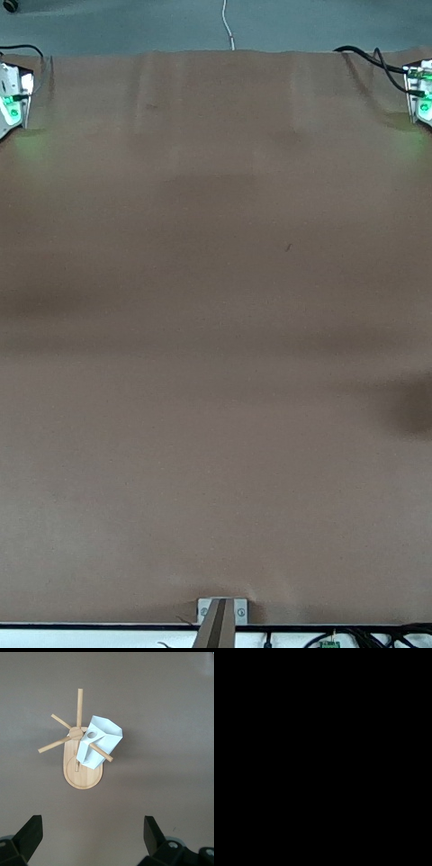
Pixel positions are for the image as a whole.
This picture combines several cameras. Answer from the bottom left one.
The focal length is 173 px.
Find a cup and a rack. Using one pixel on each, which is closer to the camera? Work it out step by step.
Cup: at (101, 740), depth ~ 36.3 cm
Rack: at (83, 778), depth ~ 61.9 cm
Comparison: 36.3 < 61.9
Closer to the camera: cup
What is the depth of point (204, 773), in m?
0.654
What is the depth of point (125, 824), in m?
0.659
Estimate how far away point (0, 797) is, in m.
0.619
